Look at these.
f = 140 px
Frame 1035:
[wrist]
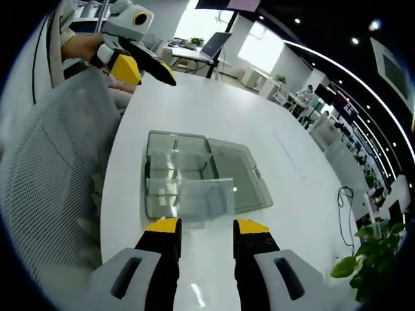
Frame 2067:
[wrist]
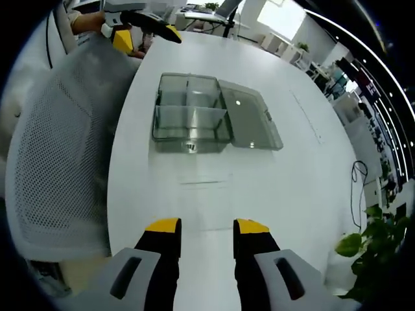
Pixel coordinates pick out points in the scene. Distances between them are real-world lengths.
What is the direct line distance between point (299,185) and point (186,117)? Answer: roughly 27.9 centimetres
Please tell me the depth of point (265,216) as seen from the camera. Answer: roughly 20.9 centimetres
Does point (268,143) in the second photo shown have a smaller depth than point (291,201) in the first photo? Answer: yep
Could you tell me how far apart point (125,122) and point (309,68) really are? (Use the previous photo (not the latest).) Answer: roughly 706.4 centimetres
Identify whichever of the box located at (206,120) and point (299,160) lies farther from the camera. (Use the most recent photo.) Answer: point (299,160)
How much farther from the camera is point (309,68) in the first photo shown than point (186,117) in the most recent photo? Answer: 360.0 centimetres
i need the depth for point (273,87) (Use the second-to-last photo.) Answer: roughly 301.1 centimetres
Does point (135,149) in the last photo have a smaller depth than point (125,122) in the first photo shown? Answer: yep
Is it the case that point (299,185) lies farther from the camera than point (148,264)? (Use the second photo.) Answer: yep
